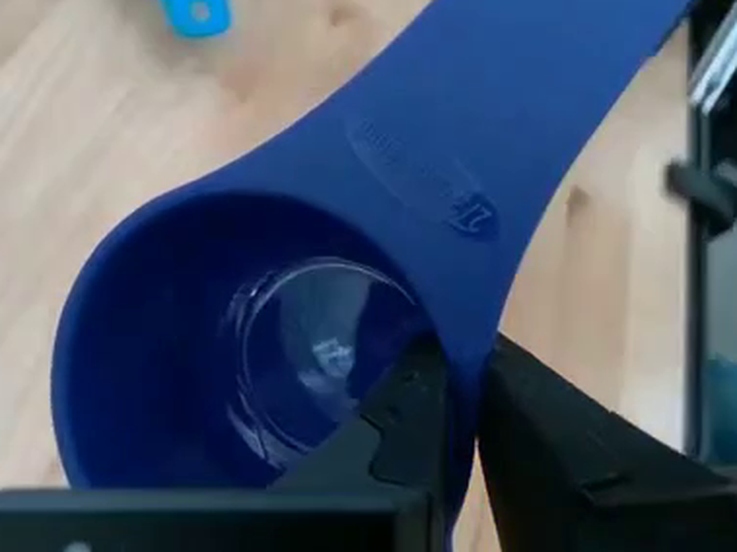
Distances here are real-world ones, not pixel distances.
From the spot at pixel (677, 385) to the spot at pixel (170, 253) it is 31.6 cm.
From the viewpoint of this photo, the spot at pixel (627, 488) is 5.7 cm away.
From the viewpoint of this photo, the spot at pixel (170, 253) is 11.4 cm away.
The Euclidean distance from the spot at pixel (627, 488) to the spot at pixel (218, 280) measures 8.9 cm.
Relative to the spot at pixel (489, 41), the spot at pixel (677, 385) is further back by 25.7 cm.
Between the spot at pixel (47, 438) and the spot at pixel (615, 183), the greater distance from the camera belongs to the spot at pixel (615, 183).
